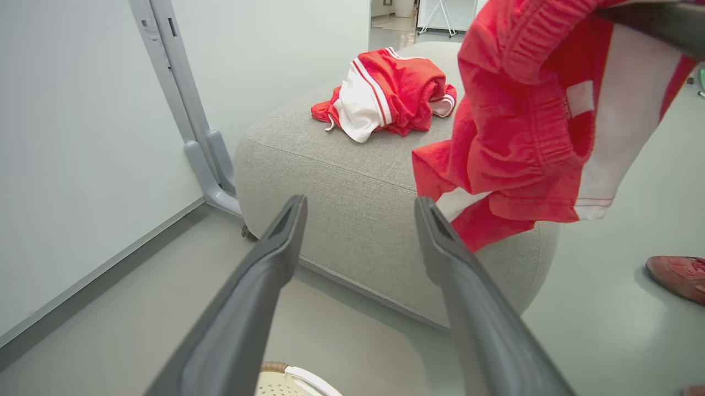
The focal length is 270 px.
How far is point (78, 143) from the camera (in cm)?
46.5
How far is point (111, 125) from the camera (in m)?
0.503
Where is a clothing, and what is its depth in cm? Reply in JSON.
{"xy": [390, 97], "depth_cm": 37.9}
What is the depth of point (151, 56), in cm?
53.3
